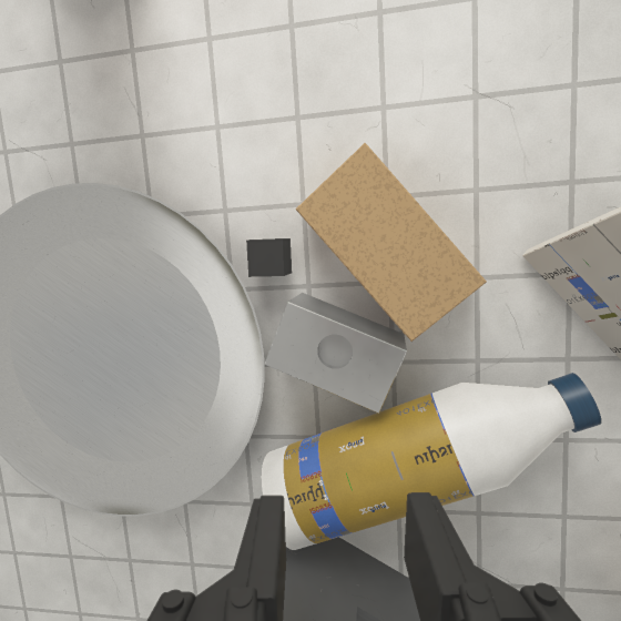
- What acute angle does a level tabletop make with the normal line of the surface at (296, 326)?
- 90°.
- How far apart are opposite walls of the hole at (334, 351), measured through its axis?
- 2cm.
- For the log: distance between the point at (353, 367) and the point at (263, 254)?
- 9cm.
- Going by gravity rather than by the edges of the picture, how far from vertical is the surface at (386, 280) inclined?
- 90°.
